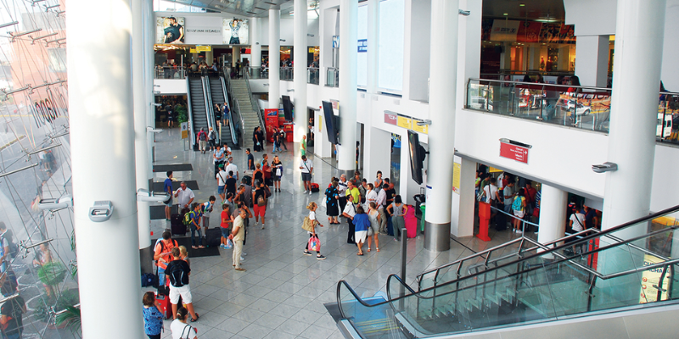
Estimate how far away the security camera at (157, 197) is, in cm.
530.1
